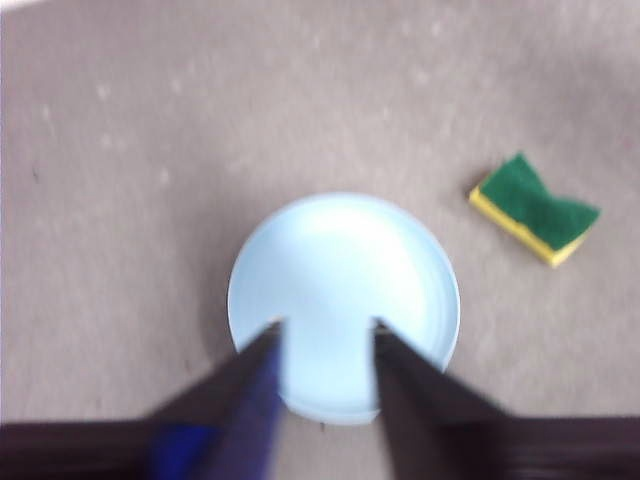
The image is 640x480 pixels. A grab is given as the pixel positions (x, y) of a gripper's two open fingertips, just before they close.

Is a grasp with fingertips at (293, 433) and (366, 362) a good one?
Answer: No

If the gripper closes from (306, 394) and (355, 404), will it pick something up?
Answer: No

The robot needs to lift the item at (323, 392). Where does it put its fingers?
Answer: [[278, 388], [383, 411]]

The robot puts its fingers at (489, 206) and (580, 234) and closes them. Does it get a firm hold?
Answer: No

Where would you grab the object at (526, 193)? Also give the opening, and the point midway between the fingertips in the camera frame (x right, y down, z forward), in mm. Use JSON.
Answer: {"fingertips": [[496, 237], [549, 188]], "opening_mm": 88, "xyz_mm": [198, -29, 459]}

